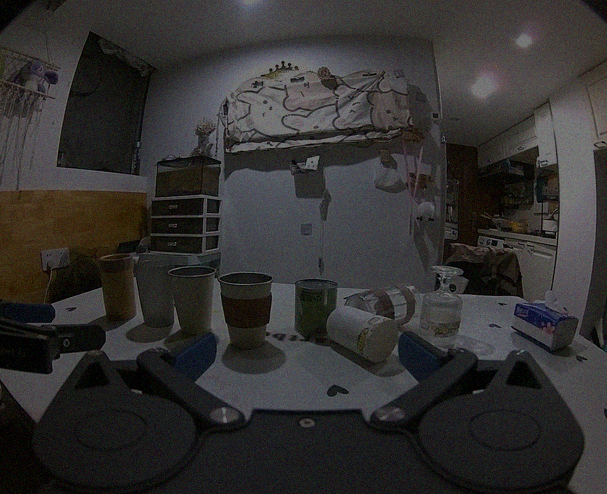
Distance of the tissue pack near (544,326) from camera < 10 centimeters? Nope.
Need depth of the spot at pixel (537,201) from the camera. It's 213.0 centimeters away.
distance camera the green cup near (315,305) Estimated at 44.3 centimeters.
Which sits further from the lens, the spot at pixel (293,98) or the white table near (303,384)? Probably the spot at pixel (293,98).
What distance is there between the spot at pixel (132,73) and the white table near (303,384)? approx 195.4 centimeters
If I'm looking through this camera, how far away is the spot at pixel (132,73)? 121.0 centimeters.
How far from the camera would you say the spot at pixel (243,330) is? Looks like 38.5 centimeters.
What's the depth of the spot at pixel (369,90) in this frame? Its depth is about 116.4 centimeters.
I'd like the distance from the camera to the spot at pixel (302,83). Approximately 122.2 centimeters.
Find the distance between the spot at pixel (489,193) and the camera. Roughly 290.0 centimeters.
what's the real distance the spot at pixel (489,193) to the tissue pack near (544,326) Straight line: 328.5 centimeters.
